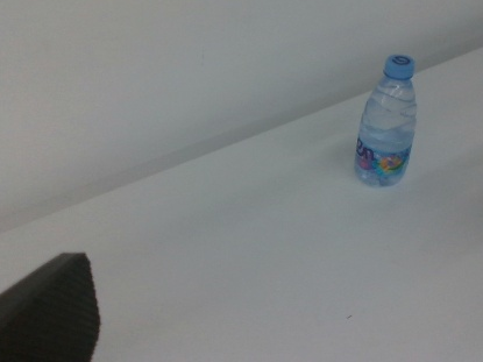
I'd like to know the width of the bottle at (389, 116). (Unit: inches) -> 2.3
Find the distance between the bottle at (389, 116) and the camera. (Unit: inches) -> 23.3
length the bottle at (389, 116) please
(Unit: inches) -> 6.2
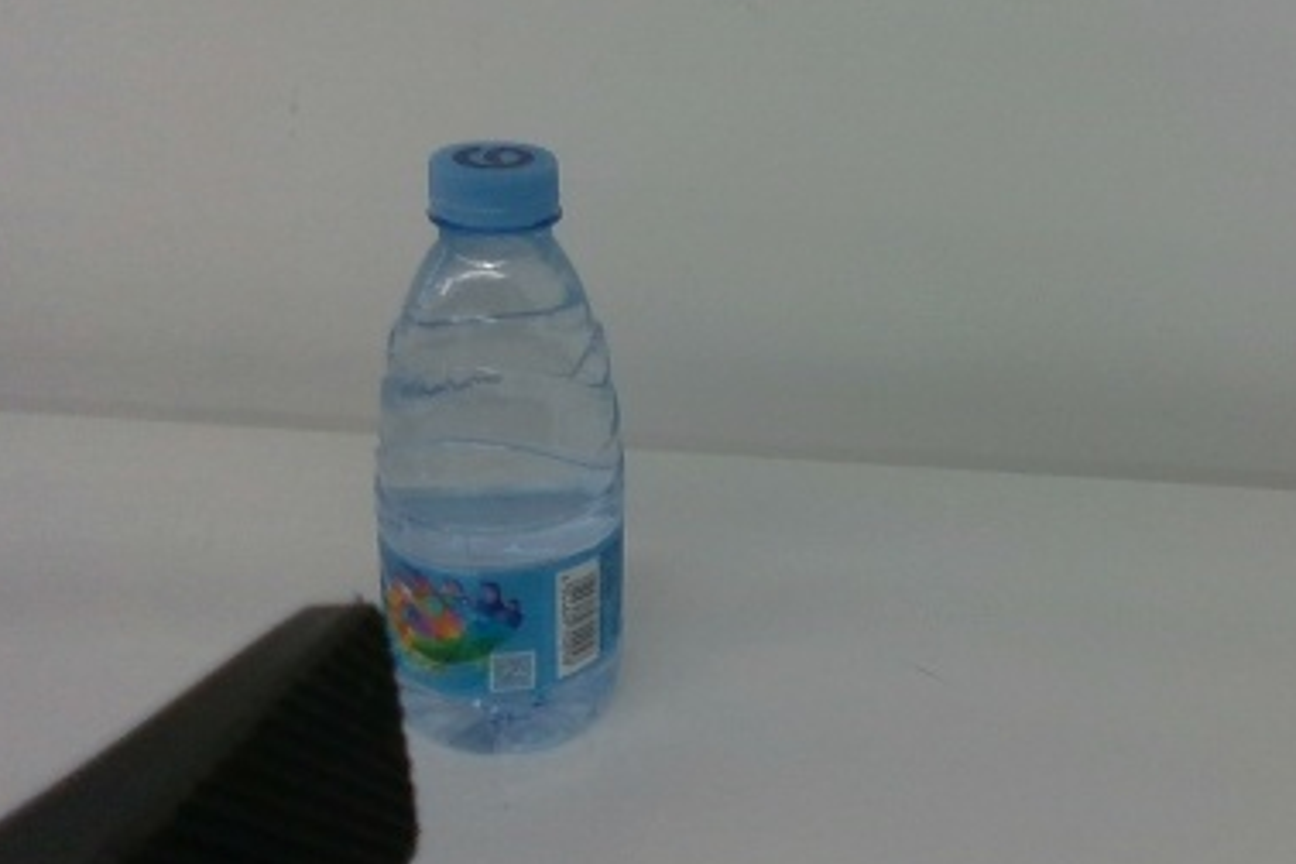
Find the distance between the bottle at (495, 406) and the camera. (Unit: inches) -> 16.4
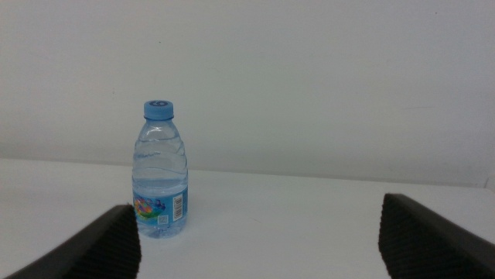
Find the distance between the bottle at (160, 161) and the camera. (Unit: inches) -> 16.4
